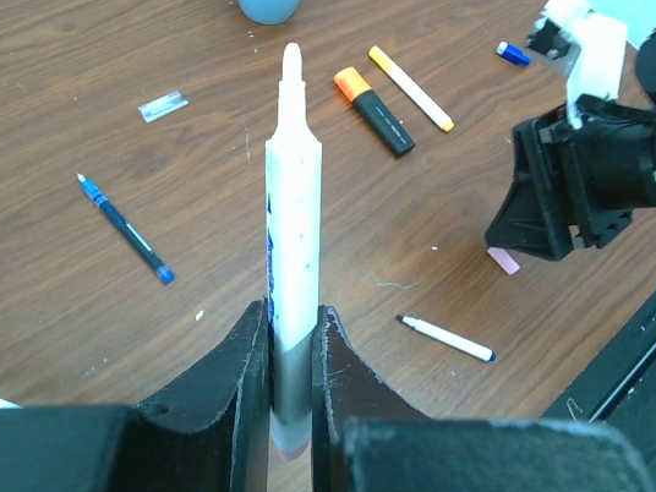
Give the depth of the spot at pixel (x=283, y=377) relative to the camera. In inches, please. That's 4.8 inches.
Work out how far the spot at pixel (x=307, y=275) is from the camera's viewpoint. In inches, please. The camera is 4.4 inches from the spot at pixel (x=307, y=275).
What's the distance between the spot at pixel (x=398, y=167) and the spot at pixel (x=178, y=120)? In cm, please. 21.1 centimeters
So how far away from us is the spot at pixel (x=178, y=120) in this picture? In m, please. About 0.433 meters from the camera.
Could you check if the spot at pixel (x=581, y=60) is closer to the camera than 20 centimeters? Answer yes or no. No
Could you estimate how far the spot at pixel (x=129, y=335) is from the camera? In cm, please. Maybe 35.2 centimeters.
